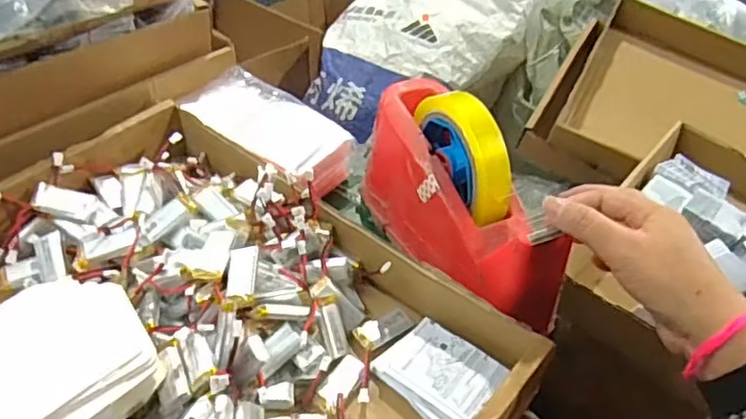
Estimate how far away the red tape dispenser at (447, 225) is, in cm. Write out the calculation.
Edge pixels: (372, 128), (570, 252)
True size ≈ 16.7 cm
Size in the image = √((570 − 372)² + (252 − 128)²) = 234 px
Focal length ≈ 620 px
Depth = focal length × true size / size in the image = 620 × 16.7 / 234 = 44.2 cm
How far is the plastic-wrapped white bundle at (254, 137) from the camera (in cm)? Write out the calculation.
Edge pixels: (185, 97), (342, 181)
True size ≈ 16.0 cm
Size in the image = √((342 − 185)² + (181 − 97)²) = 178 px
Depth = focal length × true size / size in the image = 620 × 16.0 / 178 = 55.7 cm
